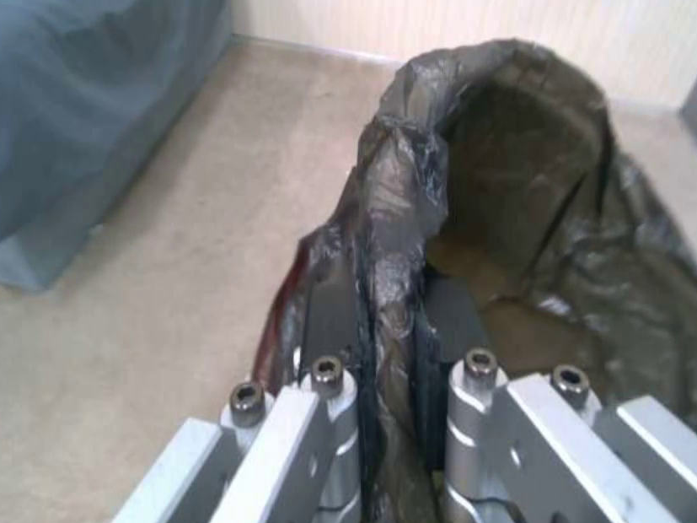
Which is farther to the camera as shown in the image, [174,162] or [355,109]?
[355,109]

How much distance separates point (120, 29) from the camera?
0.585 metres

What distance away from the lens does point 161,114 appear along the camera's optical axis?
795mm

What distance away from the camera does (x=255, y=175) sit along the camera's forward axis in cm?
79.2

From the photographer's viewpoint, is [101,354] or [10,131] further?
[101,354]

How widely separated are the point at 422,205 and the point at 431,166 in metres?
0.012

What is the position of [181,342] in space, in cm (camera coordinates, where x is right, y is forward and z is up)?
(-22.6, 56.0, -8.3)

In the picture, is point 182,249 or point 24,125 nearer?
point 24,125

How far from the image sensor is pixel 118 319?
575 mm

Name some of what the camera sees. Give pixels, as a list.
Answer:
- trash bin (523,174)

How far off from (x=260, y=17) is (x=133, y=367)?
2.729 ft

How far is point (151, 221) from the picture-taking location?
2.291 ft

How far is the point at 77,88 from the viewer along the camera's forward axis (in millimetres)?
516

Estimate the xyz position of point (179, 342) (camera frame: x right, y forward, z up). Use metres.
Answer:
(-0.228, 0.560, -0.083)

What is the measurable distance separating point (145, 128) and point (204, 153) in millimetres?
113

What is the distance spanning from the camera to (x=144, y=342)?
55.6cm

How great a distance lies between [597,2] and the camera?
3.170ft

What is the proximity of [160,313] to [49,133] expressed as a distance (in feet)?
0.708
